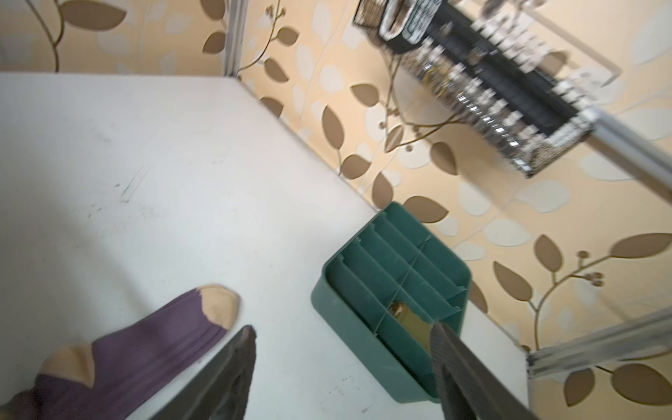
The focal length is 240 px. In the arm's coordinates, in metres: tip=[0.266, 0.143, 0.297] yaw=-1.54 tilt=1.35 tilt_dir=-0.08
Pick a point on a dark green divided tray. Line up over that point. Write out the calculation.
Dark green divided tray: at (327, 301)
Going straight down, the gripper lands: below the picture
Error right in the picture ≈ 0.090 m
Error up in the picture ≈ 0.145 m
Picture right, in the arm's axes = (cos(yaw), sin(yaw)) = (cos(-1.54), sin(-1.54)) = (0.031, -1.000)
Picture up, in the arm's axes = (-sin(yaw), cos(yaw)) = (1.000, 0.031)
Move = error right * picture right + error up * picture up = 0.090 * (0.031, -1.000) + 0.145 * (1.000, 0.031) = (0.148, -0.086) m
Goal = tip + move = (0.266, 0.143) + (0.148, -0.086) = (0.414, 0.057) m
Length of the move = sqrt(0.148^2 + (-0.086)^2) = 0.171 m
Already lined up (within 0.02 m)? 0.171 >= 0.02, so no
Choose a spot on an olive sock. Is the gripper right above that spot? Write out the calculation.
Olive sock: at (411, 320)
Going straight down, the gripper lands: below the picture
Error right in the picture ≈ 0.229 m
Error up in the picture ≈ 0.138 m
Picture right, in the arm's axes = (cos(yaw), sin(yaw)) = (cos(-1.54), sin(-1.54)) = (0.031, -1.000)
Picture up, in the arm's axes = (-sin(yaw), cos(yaw)) = (1.000, 0.031)
Move = error right * picture right + error up * picture up = 0.229 * (0.031, -1.000) + 0.138 * (1.000, 0.031) = (0.145, -0.225) m
Goal = tip + move = (0.266, 0.143) + (0.145, -0.225) = (0.411, -0.082) m
Length of the move = sqrt(0.145^2 + (-0.225)^2) = 0.268 m
Lined up (within 0.02 m)? 0.268 >= 0.02, so no
